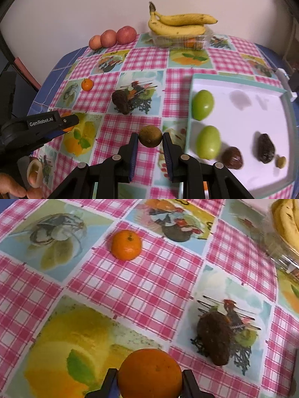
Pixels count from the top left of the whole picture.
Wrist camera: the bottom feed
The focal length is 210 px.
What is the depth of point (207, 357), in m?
0.211
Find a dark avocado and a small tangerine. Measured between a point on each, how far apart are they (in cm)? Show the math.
Dark avocado: at (216, 340), depth ≈ 19.5 cm
Small tangerine: at (126, 245), depth ≈ 21.1 cm
Difference across the image ≈ 13.3 cm
Depth difference = 21.1 - 19.5 = 1.6 cm
Distance = √(difference across the image² + depth difference²) = √(13.3² + 1.6²) = 13.4 cm
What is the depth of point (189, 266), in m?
0.249
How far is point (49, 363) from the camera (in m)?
0.172
